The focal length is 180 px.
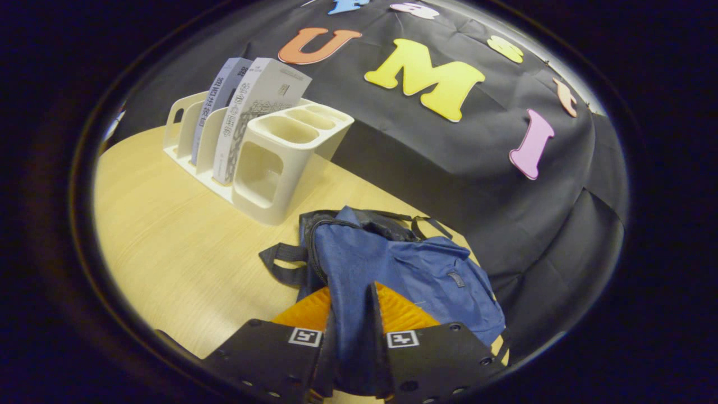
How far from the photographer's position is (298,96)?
0.300 metres

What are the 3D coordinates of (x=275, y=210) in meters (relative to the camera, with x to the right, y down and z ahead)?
(-0.118, -0.014, 0.252)

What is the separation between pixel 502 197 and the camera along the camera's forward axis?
0.506 m

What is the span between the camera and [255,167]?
0.246 metres

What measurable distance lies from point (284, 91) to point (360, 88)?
34.1cm

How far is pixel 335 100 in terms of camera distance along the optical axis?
1.610 ft

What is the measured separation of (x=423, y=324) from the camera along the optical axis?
0.264 feet

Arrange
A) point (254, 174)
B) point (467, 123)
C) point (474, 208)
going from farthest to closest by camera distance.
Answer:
point (474, 208) → point (467, 123) → point (254, 174)

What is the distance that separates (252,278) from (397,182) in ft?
1.758

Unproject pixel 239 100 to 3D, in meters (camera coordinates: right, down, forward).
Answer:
(-0.178, -0.206, 0.180)

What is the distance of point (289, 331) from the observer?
67 millimetres

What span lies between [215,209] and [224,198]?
0.031 m

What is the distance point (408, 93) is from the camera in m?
0.437

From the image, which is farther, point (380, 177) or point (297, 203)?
point (380, 177)

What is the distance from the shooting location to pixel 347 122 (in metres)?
0.322

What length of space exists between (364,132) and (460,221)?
0.492 meters

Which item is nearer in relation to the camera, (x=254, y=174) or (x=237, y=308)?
(x=237, y=308)
